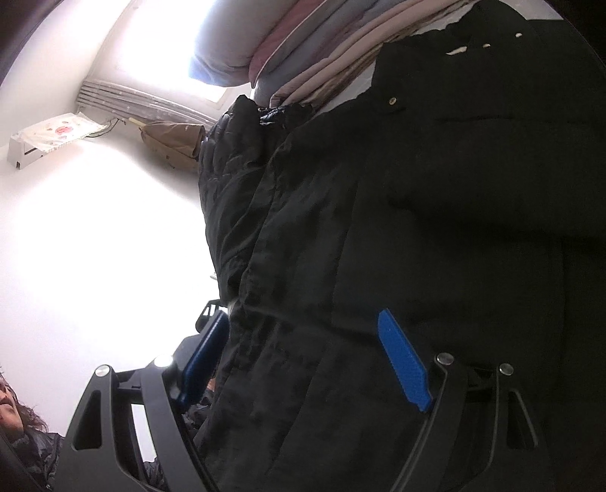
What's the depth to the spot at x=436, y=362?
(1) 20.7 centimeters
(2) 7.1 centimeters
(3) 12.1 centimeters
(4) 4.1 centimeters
(2)
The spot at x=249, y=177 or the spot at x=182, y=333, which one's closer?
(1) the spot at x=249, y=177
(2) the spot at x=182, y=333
(1)
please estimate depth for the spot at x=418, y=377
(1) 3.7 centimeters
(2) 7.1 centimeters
(2)
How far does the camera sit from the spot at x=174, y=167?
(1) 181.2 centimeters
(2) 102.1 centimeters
(1)
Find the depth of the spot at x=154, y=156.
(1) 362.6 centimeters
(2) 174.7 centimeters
(2)
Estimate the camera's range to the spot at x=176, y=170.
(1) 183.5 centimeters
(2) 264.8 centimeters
(1)
